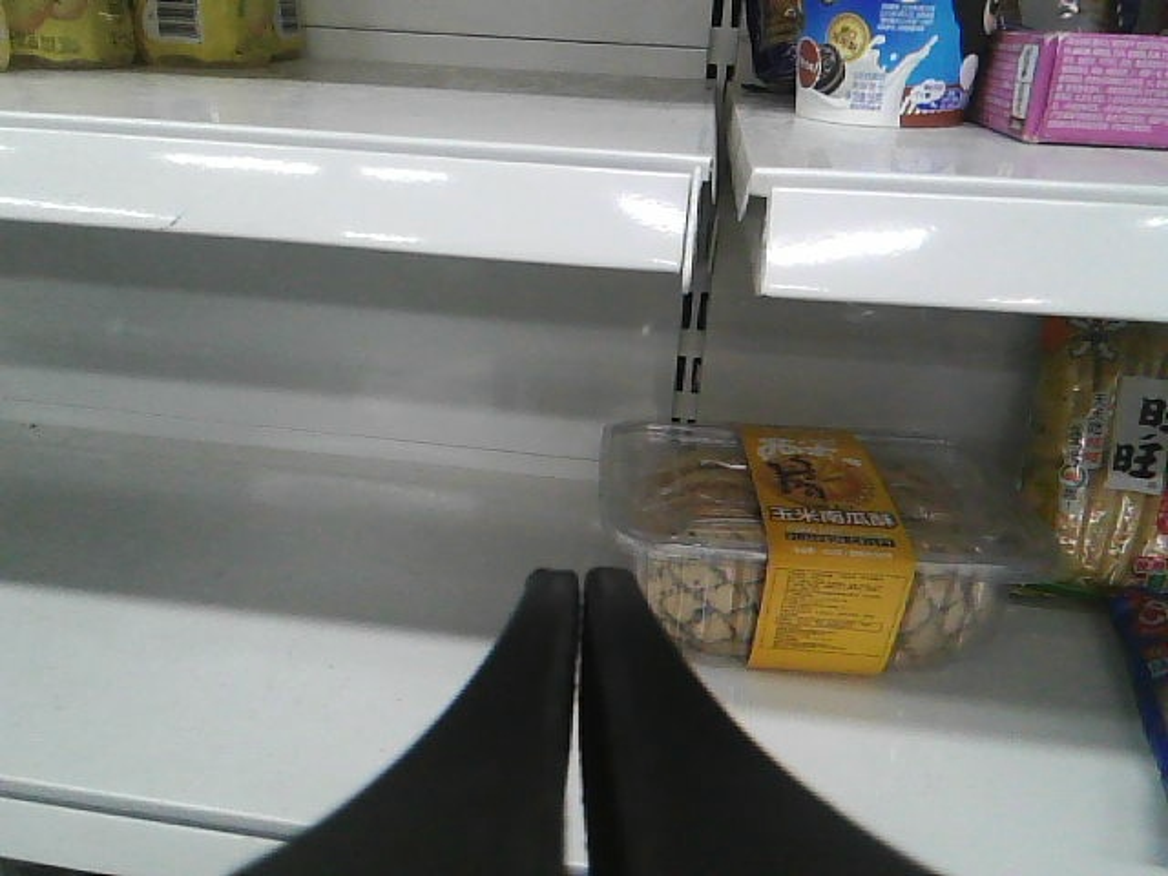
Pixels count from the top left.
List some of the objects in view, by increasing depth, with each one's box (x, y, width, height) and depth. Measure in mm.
- pink box: [973, 31, 195, 117], 298 mm
- clear plastic cookie container: [600, 423, 457, 243], 505 mm
- yellow snack bag: [1024, 318, 144, 273], 560 mm

